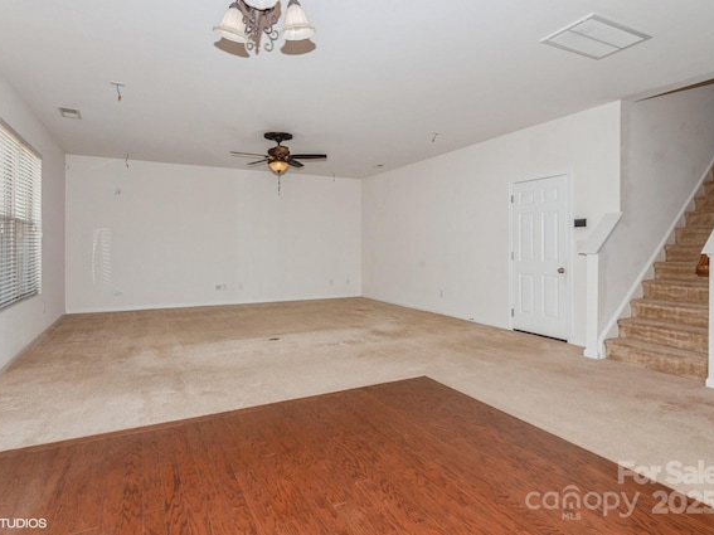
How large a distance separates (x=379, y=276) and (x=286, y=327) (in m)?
3.67

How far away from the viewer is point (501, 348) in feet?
16.2

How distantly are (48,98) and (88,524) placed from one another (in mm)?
4612

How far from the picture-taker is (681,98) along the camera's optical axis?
5.19m

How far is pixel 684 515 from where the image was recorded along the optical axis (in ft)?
6.04

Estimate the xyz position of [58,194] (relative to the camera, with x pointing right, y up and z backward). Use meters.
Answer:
(-4.86, 1.19, -6.56)

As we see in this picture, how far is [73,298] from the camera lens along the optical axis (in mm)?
7263

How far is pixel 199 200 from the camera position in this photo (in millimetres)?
8205

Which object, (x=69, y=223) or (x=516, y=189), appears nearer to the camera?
(x=516, y=189)

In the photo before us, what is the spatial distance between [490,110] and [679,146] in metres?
2.44

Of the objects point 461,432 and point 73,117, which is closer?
point 461,432

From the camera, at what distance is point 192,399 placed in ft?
10.4

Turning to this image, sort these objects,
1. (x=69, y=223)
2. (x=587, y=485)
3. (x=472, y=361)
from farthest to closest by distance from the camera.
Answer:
(x=69, y=223) → (x=472, y=361) → (x=587, y=485)

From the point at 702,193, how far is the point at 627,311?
6.90ft

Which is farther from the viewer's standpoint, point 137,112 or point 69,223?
point 69,223

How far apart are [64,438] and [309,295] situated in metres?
6.98

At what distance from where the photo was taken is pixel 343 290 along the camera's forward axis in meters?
9.82

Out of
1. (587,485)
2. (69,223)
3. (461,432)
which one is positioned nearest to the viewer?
(587,485)

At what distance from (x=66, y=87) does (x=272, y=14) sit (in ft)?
9.62

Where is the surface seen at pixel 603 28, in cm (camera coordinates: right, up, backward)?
(183, 177, -312)

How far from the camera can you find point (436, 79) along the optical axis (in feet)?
13.2

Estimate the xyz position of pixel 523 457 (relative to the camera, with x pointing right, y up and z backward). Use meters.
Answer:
(0.92, -1.06, -2.33)

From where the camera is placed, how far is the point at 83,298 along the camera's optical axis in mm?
7346
